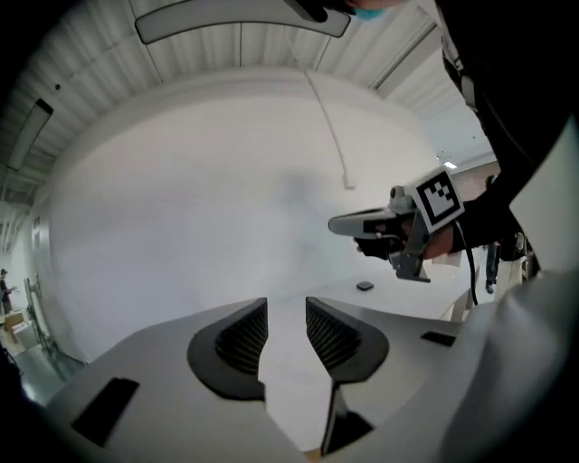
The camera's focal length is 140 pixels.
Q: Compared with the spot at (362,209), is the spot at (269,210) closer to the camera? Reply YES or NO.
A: YES
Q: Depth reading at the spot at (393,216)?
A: around 170 millimetres
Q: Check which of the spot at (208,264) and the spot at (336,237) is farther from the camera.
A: the spot at (336,237)
